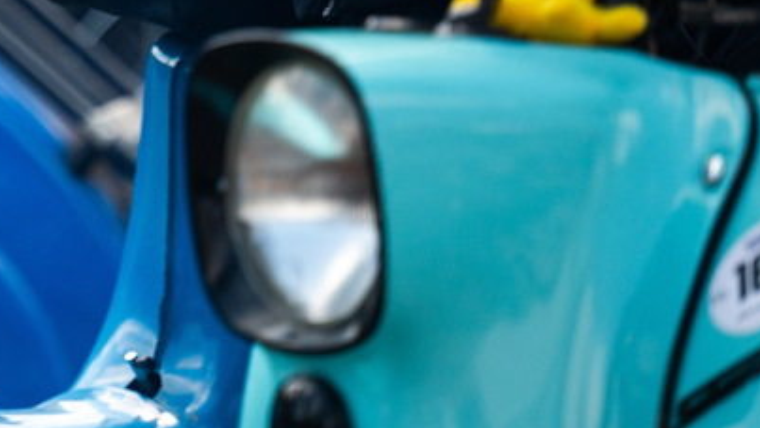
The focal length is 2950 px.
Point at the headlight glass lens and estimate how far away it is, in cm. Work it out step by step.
Pixel: (304, 193)
Endpoints: (283, 65), (327, 325)
Span in pixels = √((327 − 283)² + (325 − 65)²) = 264 px
Real span ≈ 12.9 cm
Distance from the camera = focal length × real span ÷ span in pixels = 2950 × 12.9 ÷ 264 = 144.1 cm
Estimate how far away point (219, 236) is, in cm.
148.0
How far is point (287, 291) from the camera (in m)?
1.45
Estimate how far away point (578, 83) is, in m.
1.42
